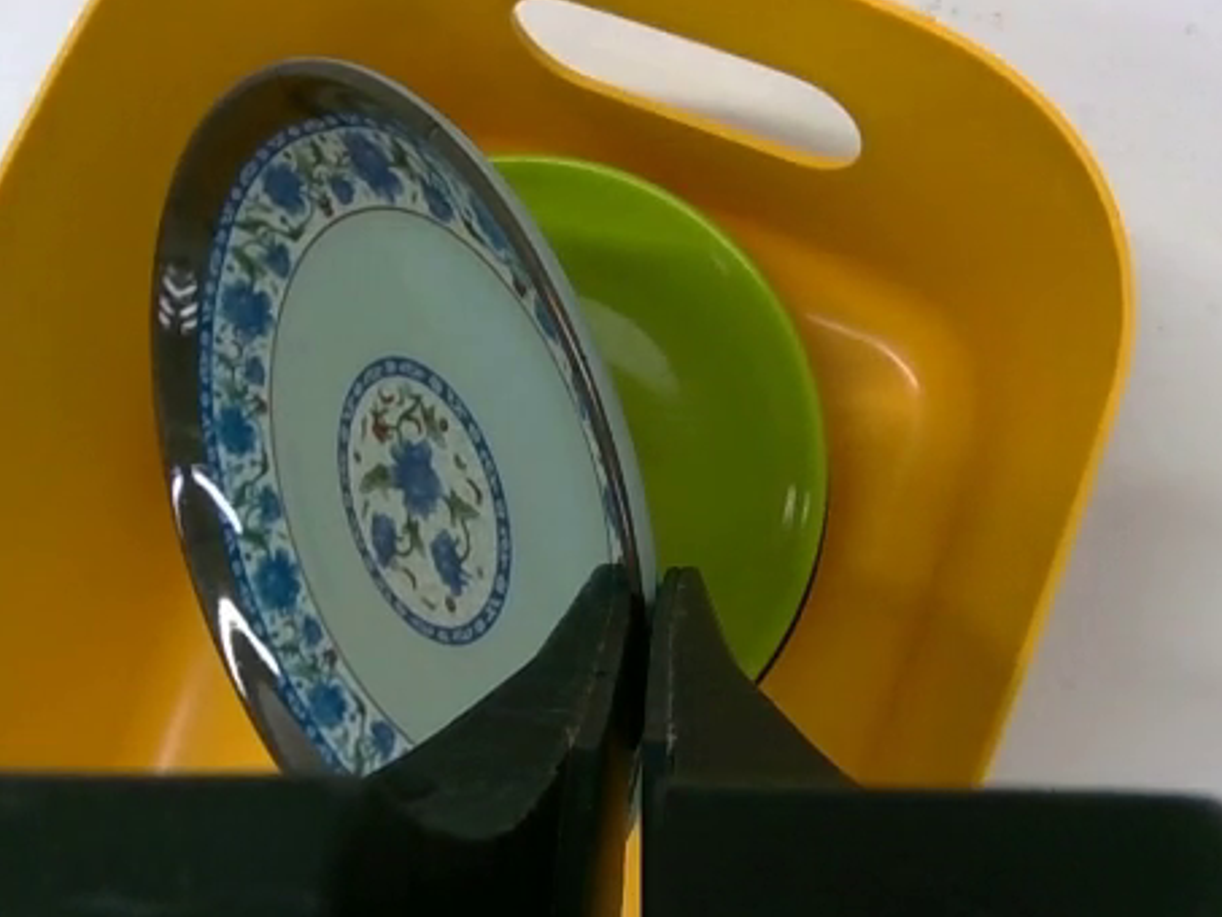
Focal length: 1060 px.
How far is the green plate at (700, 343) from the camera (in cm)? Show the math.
Real size ≈ 11.1 cm
Opposite edges: (614, 170), (795, 618)
Size in pixels = √((795 − 614)² + (618 − 170)²) = 483 px
Depth = focal length × real size / size in pixels = 1060 × 11.1 / 483 = 24.4 cm
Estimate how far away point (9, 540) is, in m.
0.230
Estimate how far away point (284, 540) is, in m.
0.224
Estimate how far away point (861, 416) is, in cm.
28.4
